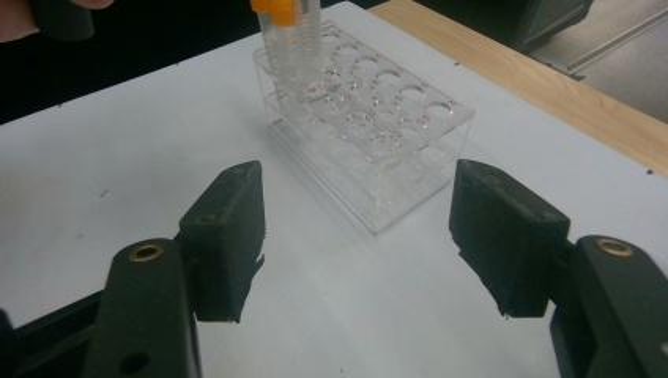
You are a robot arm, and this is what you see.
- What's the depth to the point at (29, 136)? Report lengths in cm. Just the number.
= 32.2
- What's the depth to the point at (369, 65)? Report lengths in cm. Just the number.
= 25.8
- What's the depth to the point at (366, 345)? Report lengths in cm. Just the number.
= 20.1
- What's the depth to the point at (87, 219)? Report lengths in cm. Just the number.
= 26.2
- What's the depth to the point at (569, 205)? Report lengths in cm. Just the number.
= 25.5
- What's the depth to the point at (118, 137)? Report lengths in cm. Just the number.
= 31.8
